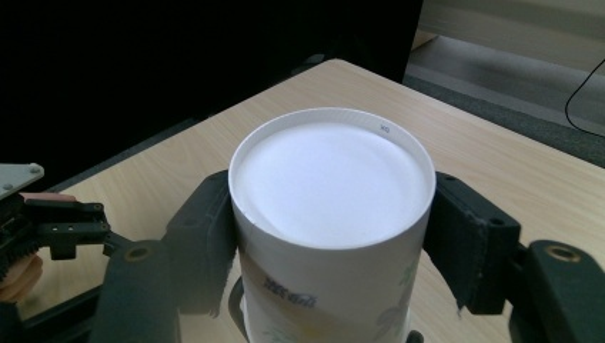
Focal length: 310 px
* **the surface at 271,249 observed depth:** 72mm.
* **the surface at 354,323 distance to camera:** 80mm.
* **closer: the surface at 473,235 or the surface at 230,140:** The surface at 473,235.
